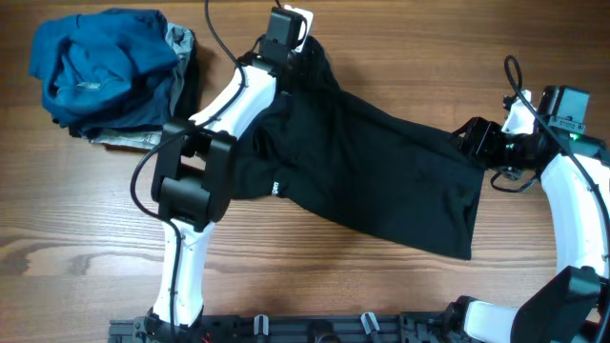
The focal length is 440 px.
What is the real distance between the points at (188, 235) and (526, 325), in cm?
42.2
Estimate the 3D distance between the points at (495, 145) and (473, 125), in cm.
4.8
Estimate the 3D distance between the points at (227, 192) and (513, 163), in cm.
44.8
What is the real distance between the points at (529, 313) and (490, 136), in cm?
33.7
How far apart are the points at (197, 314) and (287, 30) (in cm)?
48.7
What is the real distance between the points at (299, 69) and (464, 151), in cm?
35.5
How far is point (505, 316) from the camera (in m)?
0.568
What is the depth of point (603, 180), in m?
0.517
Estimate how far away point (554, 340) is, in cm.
43.6
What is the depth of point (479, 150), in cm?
72.0
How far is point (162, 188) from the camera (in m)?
0.563
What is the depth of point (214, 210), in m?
0.555
